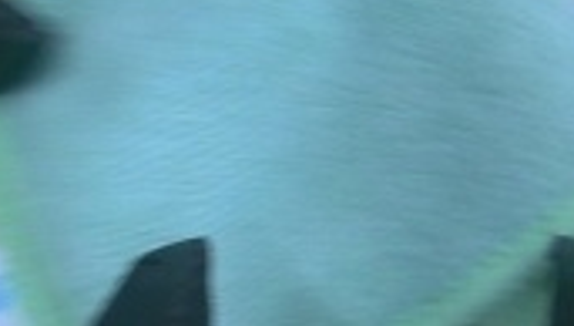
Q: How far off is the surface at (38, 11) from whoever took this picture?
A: 18.2 cm
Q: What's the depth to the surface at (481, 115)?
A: 12.1 cm
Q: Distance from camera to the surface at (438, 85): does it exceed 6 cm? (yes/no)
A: yes
